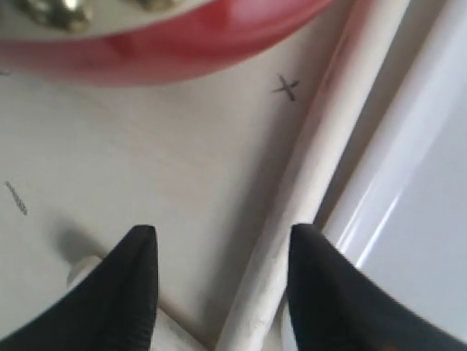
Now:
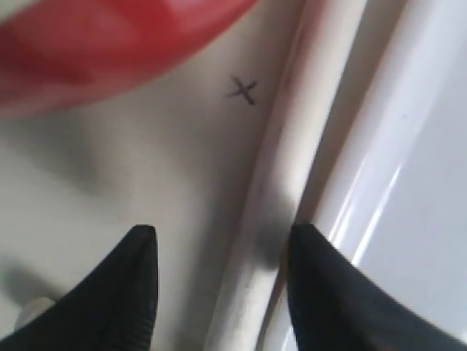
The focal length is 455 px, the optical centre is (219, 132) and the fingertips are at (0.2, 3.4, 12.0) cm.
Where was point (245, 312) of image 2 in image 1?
[271, 279]
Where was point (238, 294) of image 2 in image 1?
[266, 263]
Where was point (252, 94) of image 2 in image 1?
[294, 92]
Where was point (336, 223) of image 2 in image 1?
[352, 217]
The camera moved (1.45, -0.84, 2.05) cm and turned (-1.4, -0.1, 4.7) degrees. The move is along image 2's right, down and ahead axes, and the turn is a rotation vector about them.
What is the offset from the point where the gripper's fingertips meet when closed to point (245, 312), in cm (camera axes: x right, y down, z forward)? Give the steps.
Same point in image 1: (271, 279)
Lens distortion: small
Corrected for the turn = (271, 279) rotated by (1.4, 0.1, -4.7) degrees = (283, 262)
Parallax in y = 262 − 312 = -50 px
Pixels from centre = 262 − 132 = 130 px
Depth = (focal length × move down − pixels from centre × move ahead) / parallax = (455 × (-0.84) − 130 × 2.05) / (-50) = (-382.2 − 266.5) / (-50) = -648.7 / (-50) = 13.0 cm
Right of the camera = (x − centre x) × depth / focal length = (245 − 219) × 13.0 / 455 = 0.7 cm
Down from the camera = (y − centre y) × depth / focal length = (312 − 132) × 13.0 / 455 = 5.1 cm
Offset = (right, down, depth) − fingertips = (0.7, 5.1, 13.0) − (0.2, 3.4, 12.0) = (0.5, 1.7, 1.0) cm
Between the fingers? no
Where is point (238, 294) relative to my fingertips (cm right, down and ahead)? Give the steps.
Same point in image 1: (266, 263)
Lens distortion: small
Corrected for the turn = (266, 263) rotated by (1.4, 0.1, -4.7) degrees = (277, 247)
Parallax in y = 247 − 294 = -47 px
Pixels from centre = 247 − 132 = 115 px
Depth = (focal length × move down − pixels from centre × move ahead) / parallax = (455 × (-0.84) − 115 × 2.05) / (-47) = (-382.2 − 235.75) / (-47) = -617.95 / (-47) = 13.1 cm
Right of the camera = (x − centre x) × depth / focal length = (238 − 219) × 13.1 / 455 = 0.5 cm
Down from the camera = (y − centre y) × depth / focal length = (294 − 132) × 13.1 / 455 = 4.7 cm
Offset = (right, down, depth) − fingertips = (0.5, 4.7, 13.1) − (0.2, 3.4, 12.0) = (0.3, 1.3, 1.1) cm
Between the fingers? maybe
